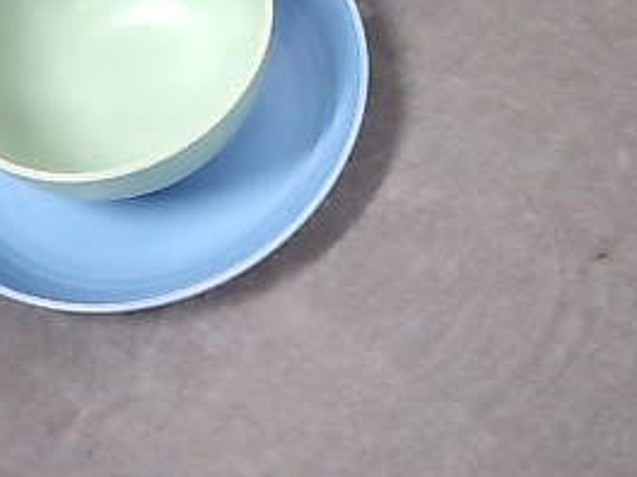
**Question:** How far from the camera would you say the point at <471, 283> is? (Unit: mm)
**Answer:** 414 millimetres.

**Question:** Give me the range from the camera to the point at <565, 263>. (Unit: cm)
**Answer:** 41.4 centimetres.

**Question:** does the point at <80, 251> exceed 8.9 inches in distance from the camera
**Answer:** Yep.

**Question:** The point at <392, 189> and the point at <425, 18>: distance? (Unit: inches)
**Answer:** 3.2 inches.

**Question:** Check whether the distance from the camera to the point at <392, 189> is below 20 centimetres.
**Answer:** Nope.

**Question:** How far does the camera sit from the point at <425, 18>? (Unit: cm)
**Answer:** 46.6 centimetres.

